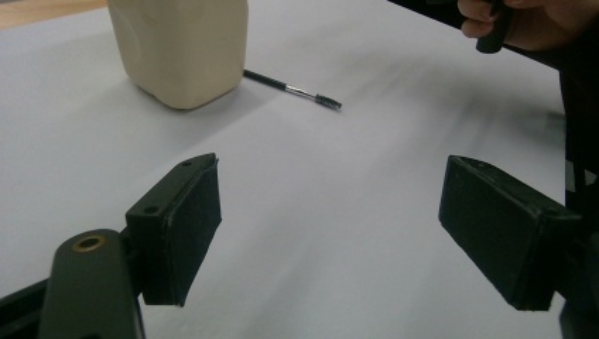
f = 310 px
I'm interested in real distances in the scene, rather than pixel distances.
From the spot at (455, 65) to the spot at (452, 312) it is 33.9 cm.
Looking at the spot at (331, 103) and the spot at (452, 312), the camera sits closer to the spot at (452, 312).
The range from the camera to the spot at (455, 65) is 40.8 cm.
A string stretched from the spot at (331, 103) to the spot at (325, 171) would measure 8.4 cm.
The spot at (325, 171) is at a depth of 24.0 cm.
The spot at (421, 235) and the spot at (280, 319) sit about 11.6 cm from each other.
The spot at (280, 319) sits 16.3 cm from the camera.
